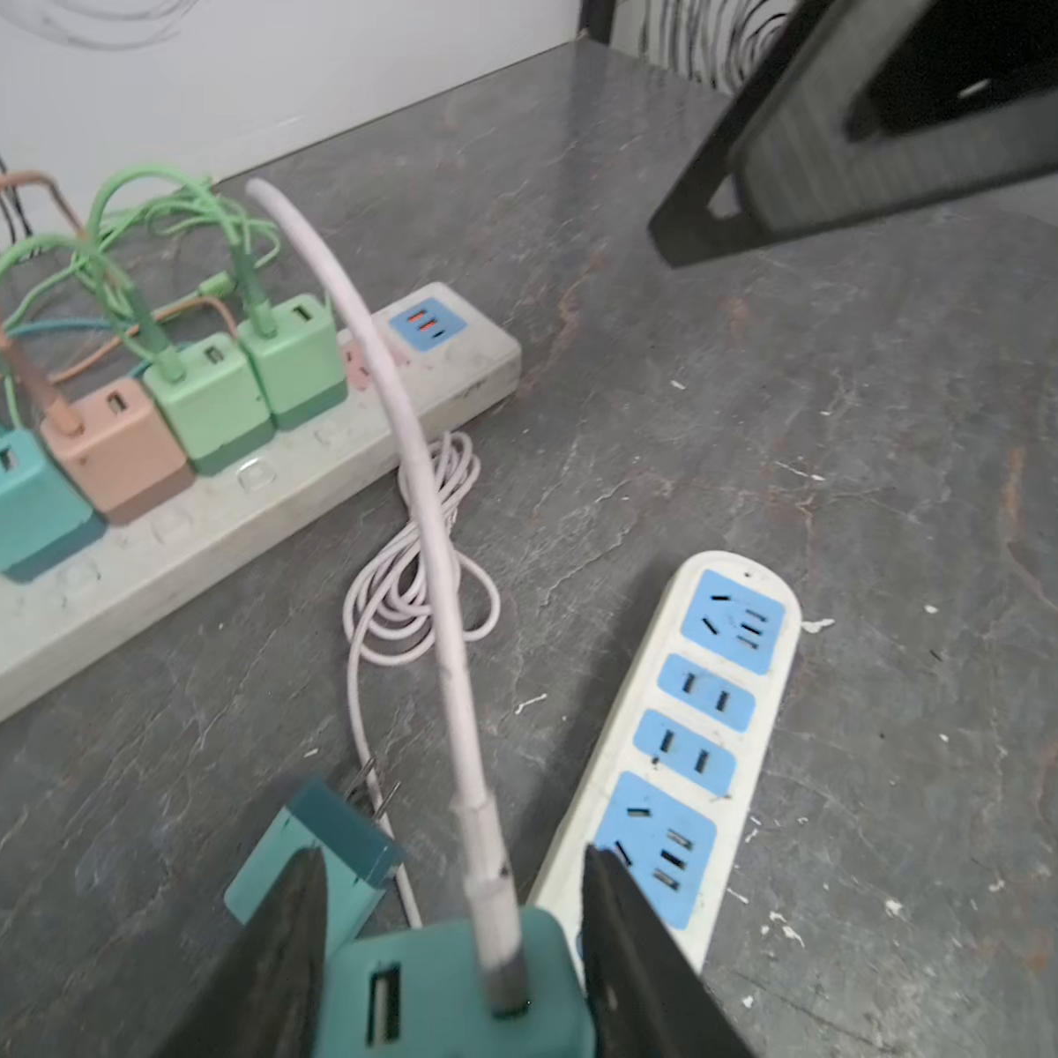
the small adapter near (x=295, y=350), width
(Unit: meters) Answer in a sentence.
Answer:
The estimated width of the small adapter near (x=295, y=350) is 0.040m.
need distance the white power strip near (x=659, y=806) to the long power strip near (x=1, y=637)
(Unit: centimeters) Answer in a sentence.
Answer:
The actual distance between the white power strip near (x=659, y=806) and the long power strip near (x=1, y=637) is close to 25.6cm.
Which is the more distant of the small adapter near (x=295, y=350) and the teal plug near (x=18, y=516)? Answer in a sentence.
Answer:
In terms of distance to the camera, between the small adapter near (x=295, y=350) and the teal plug near (x=18, y=516) the larger belongs to the small adapter.
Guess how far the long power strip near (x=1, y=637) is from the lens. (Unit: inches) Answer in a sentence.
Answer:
The long power strip near (x=1, y=637) appears at a camera distance of 9.2in.
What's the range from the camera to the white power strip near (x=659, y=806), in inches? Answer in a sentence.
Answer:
The camera sees the white power strip near (x=659, y=806) at a depth of 7.9in.
